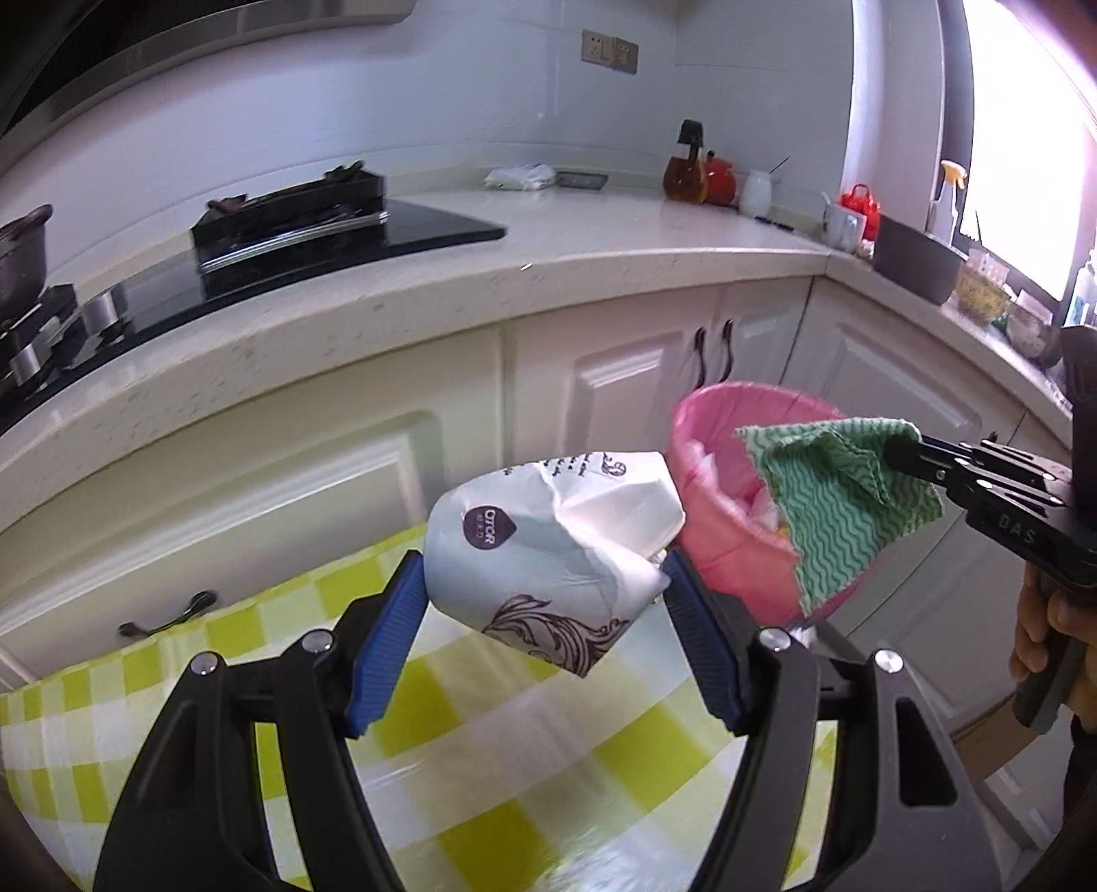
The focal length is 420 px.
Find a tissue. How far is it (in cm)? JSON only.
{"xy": [542, 556], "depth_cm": 10.7}
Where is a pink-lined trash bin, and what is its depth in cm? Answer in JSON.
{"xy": [737, 556], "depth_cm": 28.1}
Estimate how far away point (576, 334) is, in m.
0.359
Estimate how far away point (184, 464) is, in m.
0.204
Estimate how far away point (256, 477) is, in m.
0.252
